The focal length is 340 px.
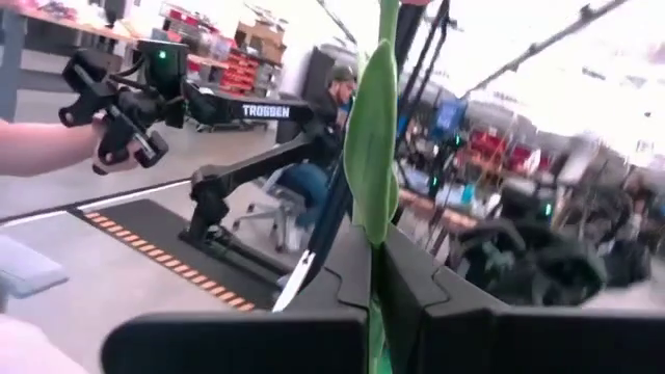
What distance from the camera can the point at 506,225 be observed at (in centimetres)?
36.3

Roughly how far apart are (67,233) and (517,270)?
7.093 feet

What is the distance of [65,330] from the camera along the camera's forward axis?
4.173ft

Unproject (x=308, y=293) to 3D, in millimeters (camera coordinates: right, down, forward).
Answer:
(-5, 20, 64)

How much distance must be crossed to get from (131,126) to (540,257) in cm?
54.9

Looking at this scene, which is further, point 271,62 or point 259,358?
point 271,62

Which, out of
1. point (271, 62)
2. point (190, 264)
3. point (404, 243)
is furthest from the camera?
point (271, 62)

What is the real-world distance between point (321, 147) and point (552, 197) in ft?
1.332

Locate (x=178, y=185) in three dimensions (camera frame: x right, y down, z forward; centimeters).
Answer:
(-128.2, 0.0, 279.0)

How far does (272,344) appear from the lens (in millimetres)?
34

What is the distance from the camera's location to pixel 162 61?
0.511m

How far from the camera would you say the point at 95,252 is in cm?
171.6

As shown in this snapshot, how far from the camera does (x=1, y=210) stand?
1779mm

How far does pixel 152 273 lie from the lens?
171.4 cm

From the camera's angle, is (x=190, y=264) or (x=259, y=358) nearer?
(x=259, y=358)

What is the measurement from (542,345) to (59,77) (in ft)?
13.090

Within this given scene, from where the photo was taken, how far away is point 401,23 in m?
0.497

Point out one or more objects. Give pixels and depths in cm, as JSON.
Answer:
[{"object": "green stem", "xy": [373, 156], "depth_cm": 9.8}]
